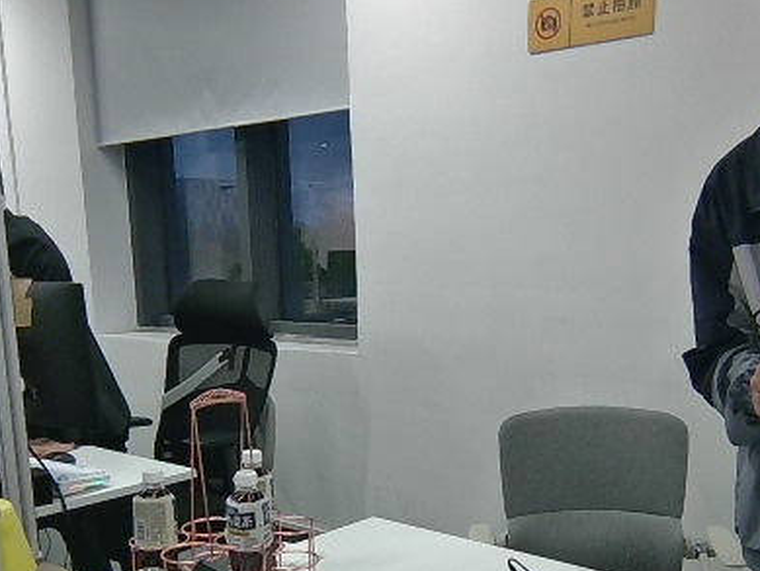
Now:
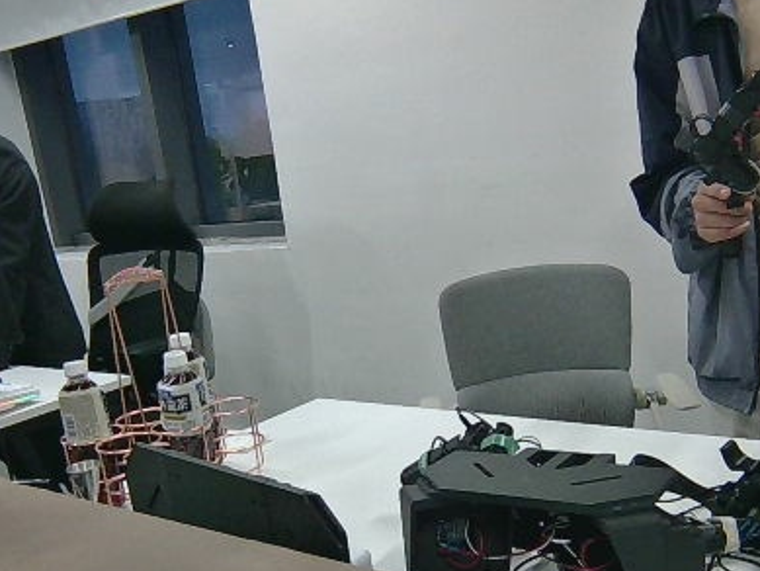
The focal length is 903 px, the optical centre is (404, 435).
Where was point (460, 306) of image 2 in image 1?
[519, 437]
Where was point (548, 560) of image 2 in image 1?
out of view
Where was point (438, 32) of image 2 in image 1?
[524, 172]
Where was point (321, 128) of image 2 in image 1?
[403, 247]
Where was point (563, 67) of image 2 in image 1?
[641, 217]
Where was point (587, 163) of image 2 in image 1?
[656, 308]
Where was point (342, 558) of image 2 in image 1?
out of view
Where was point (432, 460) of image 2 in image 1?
out of view
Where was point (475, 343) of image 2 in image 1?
[530, 475]
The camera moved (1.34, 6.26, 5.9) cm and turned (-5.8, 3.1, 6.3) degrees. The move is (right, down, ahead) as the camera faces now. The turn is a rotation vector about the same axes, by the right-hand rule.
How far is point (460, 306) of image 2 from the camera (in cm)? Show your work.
In image 1: (519, 437)
Lens distortion: small
Without the rotation = (519, 437) rotated by (5.8, -3.1, -6.3) degrees = (465, 336)
Parallax in y = 336 − 306 = 30 px
Pixels from centre = 336 − 435 = -99 px
Depth = (focal length × move down − pixels from centre × move ahead) ÷ parallax = (903 × 6.26 − (-99) × 5.9) ÷ 30 = (5652.78 − (-584.1)) ÷ 30 = 6236.88 ÷ 30 = 207.9 cm
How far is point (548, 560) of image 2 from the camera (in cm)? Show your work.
In image 1: out of view, so can't triangulate
Depth ≈ 97.2 cm
